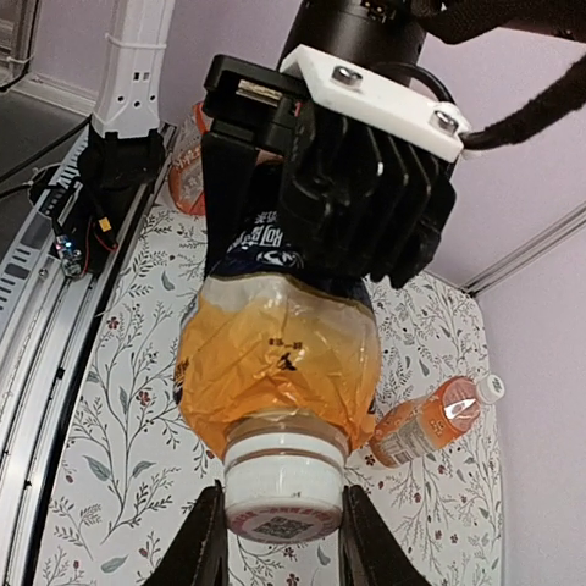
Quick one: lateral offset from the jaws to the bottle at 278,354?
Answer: left: 1 millimetre
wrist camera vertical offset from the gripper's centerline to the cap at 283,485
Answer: up: 14 millimetres
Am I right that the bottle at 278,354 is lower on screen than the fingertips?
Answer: no
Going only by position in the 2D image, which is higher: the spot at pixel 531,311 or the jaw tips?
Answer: the spot at pixel 531,311
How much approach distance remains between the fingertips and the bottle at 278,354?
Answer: 20 millimetres
